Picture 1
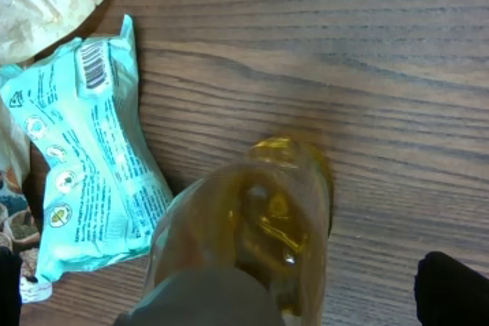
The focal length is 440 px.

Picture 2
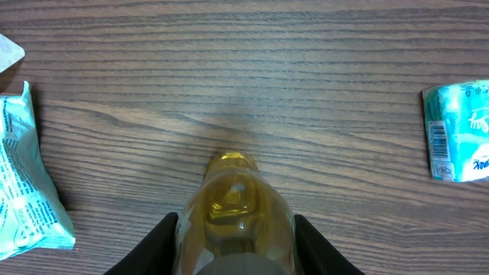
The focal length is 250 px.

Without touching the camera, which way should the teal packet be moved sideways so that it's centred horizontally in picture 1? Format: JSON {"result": "right"}
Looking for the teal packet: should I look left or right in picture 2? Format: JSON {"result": "right"}
